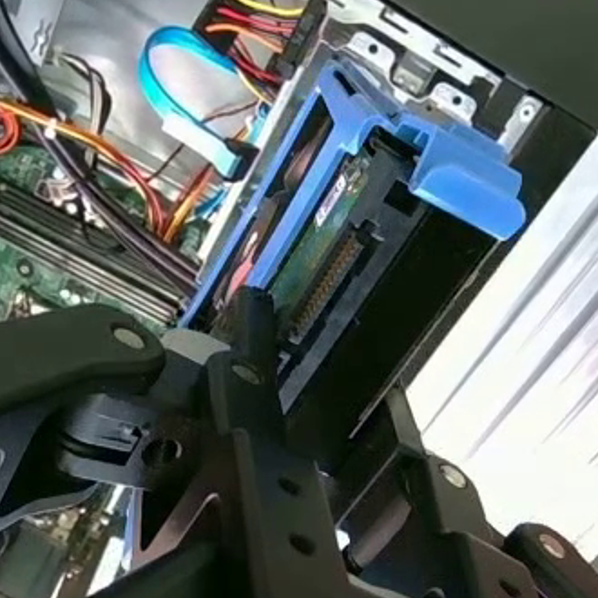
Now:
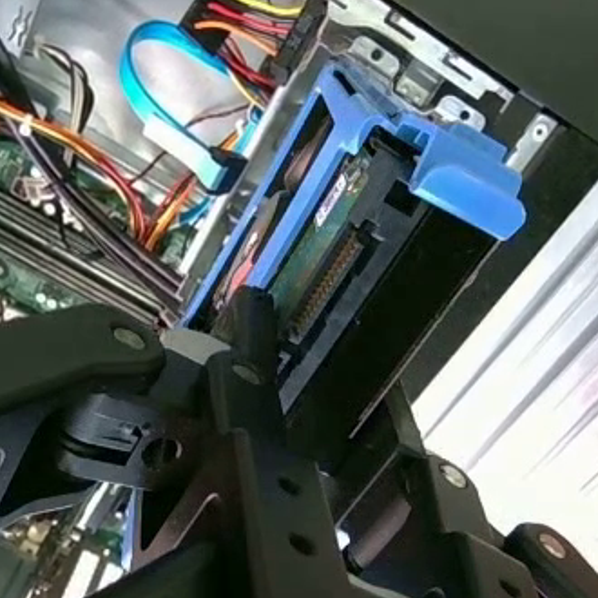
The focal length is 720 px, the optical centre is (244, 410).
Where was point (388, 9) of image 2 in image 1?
[382, 6]
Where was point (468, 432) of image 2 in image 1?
[474, 415]
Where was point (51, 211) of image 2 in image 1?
[73, 210]
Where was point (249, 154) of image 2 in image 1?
[261, 144]
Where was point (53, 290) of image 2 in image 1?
[76, 286]
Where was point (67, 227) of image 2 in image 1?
[89, 225]
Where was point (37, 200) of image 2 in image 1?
[59, 200]
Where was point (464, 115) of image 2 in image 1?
[457, 100]
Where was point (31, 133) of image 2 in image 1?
[55, 135]
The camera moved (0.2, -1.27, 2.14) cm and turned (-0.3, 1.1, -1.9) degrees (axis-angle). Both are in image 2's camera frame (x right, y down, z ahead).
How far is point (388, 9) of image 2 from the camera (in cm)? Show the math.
In image 1: (382, 6)
Lens distortion: small
With the camera's turn undone = (382, 6) rotated by (0.3, -1.1, 1.9) degrees = (381, 7)
Parallax in x = 381 - 388 = -7 px, too small to triangulate
Depth by eye ≈ 21.7 cm
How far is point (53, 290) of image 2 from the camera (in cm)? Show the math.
In image 1: (76, 286)
Lens distortion: small
With the camera's turn undone = (76, 286) rotated by (0.3, -1.1, 1.9) degrees = (65, 276)
Parallax in y = 276 - 290 = -14 px
Pixels from centre = 276 - 410 = -134 px
Depth = (focal length × move down - pixels from centre × move ahead) / parallax = (720 × (-1.27) - (-134) × 2.14) / (-14) = (-914.4 - (-286.76)) / (-14) = -627.64 / (-14) = 44.8 cm
